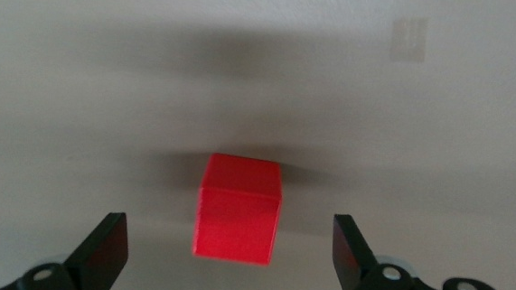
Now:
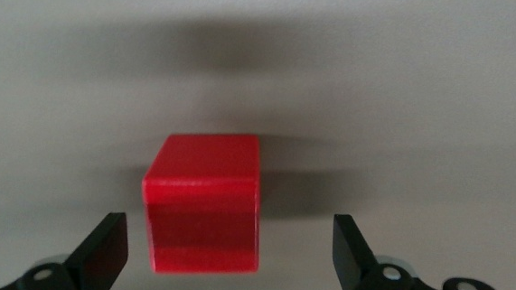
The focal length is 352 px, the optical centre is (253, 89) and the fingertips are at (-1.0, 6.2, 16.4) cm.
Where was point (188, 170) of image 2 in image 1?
[230, 183]
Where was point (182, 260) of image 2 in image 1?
[216, 249]
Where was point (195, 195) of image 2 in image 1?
[233, 203]
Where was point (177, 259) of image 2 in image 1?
[213, 248]
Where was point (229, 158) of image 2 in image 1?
[261, 176]
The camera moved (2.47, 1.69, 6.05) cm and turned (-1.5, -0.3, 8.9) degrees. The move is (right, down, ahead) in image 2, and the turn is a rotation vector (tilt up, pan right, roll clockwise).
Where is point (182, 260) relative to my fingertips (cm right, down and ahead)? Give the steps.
Match in image 1: (216, 249)
Lens distortion: small
Corrected for the turn = (216, 249) rotated by (1.5, 0.3, -8.9) degrees = (242, 242)
Parallax in x = 242 - 182 = 60 px
Pixels from centre = 242 - 253 = -11 px
Depth = (focal length * move right - pixels from centre * move ahead) / parallax = (352 * 2.47 - (-11) * 6.05) / 60 = (869.44 - (-66.55)) / 60 = 935.99 / 60 = 15.6 cm
Right of the camera = (x - centre x) * depth / focal length = (182 - 253) * 15.6 / 352 = -3.1 cm
Down from the camera = (y - centre y) * depth / focal length = (260 - 89) * 15.6 / 352 = 7.6 cm
From the fingertips = (right, down, depth) - fingertips = (-3.1, 7.6, 15.6) - (-1.0, 6.2, 16.4) = (-2.1, 1.4, -0.8) cm
Would closing now pinch that exact spot? maybe
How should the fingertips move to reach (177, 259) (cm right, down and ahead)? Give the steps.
Match in image 1: (213, 248)
Lens distortion: small
Corrected for the turn = (213, 248) rotated by (1.5, 0.3, -8.9) degrees = (239, 241)
Parallax in x = 239 - 177 = 62 px
Pixels from centre = 239 - 253 = -14 px
Depth = (focal length * move right - pixels from centre * move ahead) / parallax = (352 * 2.47 - (-14) * 6.05) / 62 = (869.44 - (-84.7)) / 62 = 954.14 / 62 = 15.4 cm
Right of the camera = (x - centre x) * depth / focal length = (177 - 253) * 15.4 / 352 = -3.3 cm
Down from the camera = (y - centre y) * depth / focal length = (259 - 89) * 15.4 / 352 = 7.4 cm
From the fingertips = (right, down, depth) - fingertips = (-3.3, 7.4, 15.4) - (-1.0, 6.2, 16.4) = (-2.3, 1.2, -1.0) cm
Would closing now pinch that exact spot? maybe
